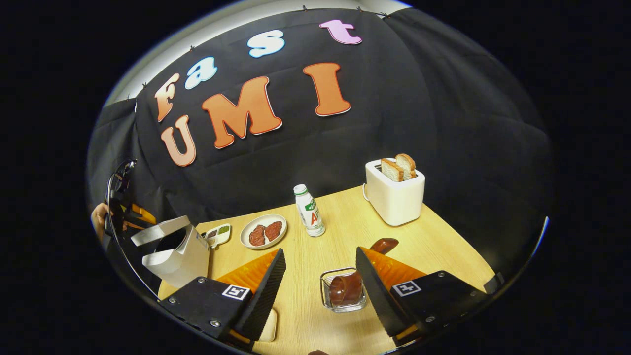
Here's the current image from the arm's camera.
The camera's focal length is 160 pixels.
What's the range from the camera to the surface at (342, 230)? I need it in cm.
49.5 centimeters.
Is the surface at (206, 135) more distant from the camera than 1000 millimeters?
No.
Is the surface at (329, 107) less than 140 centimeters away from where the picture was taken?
Yes.
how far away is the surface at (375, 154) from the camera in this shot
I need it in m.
0.759 meters.
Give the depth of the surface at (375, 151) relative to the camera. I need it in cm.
75.1 centimeters.
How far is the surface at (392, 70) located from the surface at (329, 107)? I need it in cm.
43.8 centimeters.
